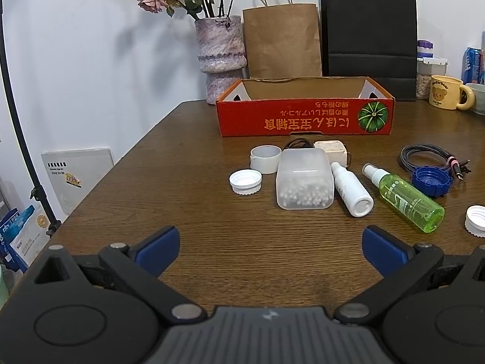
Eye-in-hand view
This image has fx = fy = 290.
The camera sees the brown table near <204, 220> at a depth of 322 mm.
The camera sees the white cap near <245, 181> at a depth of 365 mm.
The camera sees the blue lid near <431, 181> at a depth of 343 mm.
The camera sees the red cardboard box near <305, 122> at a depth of 525 mm.
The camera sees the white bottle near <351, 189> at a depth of 314 mm.
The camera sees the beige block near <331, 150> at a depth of 394 mm.
